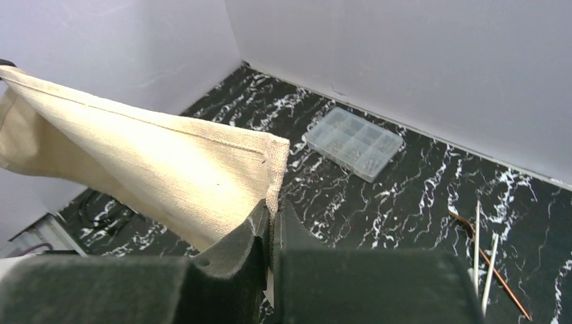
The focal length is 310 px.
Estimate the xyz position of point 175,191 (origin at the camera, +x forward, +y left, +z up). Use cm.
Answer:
(18.5, 6.6, -1.8)

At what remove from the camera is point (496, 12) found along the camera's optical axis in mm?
539

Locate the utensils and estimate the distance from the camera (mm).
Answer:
(485, 258), 568 mm

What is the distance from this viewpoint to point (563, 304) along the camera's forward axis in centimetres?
50.8

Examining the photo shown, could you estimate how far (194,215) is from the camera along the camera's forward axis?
18.2 cm

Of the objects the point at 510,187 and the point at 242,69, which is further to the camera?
the point at 242,69

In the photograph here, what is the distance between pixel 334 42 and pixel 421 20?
0.231m

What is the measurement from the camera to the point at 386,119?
0.831 m

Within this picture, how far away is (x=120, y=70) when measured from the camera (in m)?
0.766

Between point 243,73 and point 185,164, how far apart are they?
0.917 meters

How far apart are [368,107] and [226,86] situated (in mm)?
459

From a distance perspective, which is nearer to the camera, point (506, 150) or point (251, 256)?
point (251, 256)

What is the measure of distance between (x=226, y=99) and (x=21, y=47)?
0.492m

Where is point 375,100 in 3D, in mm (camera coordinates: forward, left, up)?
(842, -244, 167)

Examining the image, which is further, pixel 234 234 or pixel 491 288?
pixel 491 288

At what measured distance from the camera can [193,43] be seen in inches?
35.69

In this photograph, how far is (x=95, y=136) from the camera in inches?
8.33

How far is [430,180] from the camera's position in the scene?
69.4cm
